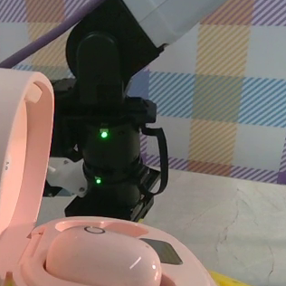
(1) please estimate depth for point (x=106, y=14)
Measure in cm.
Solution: Approximately 26.3 cm.
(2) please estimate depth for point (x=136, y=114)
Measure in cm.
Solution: Approximately 30.8 cm.
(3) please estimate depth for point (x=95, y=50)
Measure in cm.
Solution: Approximately 26.1 cm.
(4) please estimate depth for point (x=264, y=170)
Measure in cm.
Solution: Approximately 71.4 cm.
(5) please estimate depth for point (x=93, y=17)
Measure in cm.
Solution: Approximately 26.4 cm.
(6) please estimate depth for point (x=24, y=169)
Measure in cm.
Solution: Approximately 9.5 cm.
